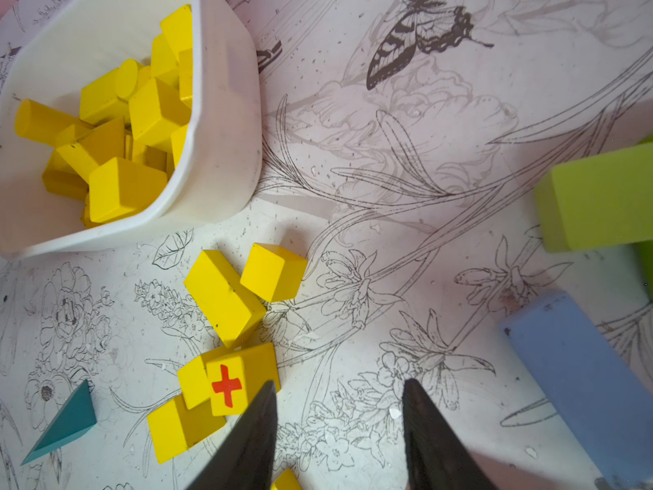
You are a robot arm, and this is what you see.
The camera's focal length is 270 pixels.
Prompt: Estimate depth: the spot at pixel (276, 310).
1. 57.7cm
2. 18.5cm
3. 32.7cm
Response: 2

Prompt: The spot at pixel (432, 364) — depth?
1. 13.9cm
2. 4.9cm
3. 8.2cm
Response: 1

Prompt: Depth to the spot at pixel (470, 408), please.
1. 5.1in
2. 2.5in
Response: 1

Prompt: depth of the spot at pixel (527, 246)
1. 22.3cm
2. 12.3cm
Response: 2

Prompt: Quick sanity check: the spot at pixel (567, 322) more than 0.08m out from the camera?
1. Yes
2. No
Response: 1

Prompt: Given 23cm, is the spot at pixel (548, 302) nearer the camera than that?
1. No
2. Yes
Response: 2

